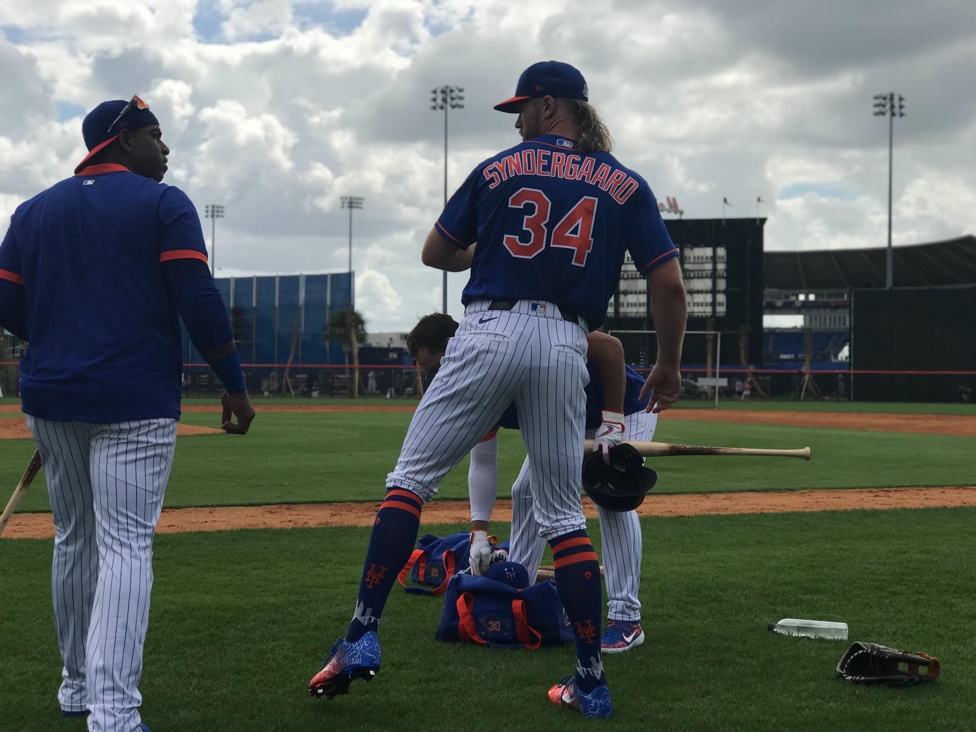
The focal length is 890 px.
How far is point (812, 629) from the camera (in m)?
3.678
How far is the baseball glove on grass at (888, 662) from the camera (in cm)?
308.4
